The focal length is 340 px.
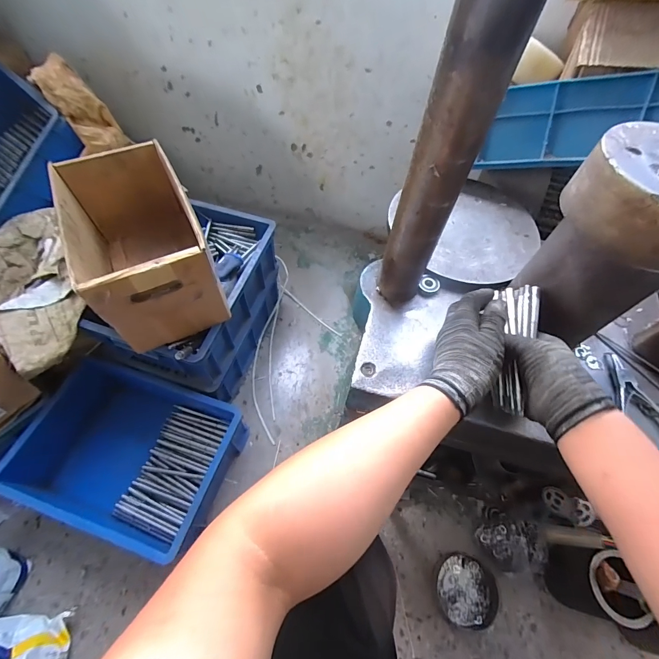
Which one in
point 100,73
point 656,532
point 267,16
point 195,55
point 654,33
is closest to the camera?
point 656,532

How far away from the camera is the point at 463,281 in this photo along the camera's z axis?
1.791 ft

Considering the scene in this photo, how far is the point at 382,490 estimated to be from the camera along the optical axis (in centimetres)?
30.0

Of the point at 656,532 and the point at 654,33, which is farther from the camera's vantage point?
the point at 654,33

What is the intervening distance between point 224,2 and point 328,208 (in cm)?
57.0

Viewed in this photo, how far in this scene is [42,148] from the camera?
0.776 meters

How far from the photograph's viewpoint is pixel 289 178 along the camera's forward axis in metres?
1.118

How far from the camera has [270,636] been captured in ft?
0.791

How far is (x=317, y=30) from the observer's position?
2.566ft

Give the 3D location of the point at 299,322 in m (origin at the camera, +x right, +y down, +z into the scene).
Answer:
(-0.088, -0.022, 1.017)

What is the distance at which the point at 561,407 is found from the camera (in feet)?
1.167

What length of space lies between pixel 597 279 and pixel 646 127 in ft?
0.530

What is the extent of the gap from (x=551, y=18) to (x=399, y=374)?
2.496ft

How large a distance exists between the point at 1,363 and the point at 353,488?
71.9 cm

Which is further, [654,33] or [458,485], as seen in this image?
[458,485]

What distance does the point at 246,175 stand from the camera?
115.0 centimetres

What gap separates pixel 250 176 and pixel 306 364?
0.667 metres

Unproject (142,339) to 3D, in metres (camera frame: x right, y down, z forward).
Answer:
(-0.334, 0.019, 0.612)

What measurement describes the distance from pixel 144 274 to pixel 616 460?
0.601 metres

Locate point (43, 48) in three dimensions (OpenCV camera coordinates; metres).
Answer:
(-0.791, -0.777, 0.948)

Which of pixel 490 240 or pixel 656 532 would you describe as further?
pixel 490 240

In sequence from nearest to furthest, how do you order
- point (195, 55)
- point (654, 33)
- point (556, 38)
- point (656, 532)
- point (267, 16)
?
point (656, 532)
point (654, 33)
point (556, 38)
point (267, 16)
point (195, 55)

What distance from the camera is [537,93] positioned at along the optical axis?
55.5 centimetres
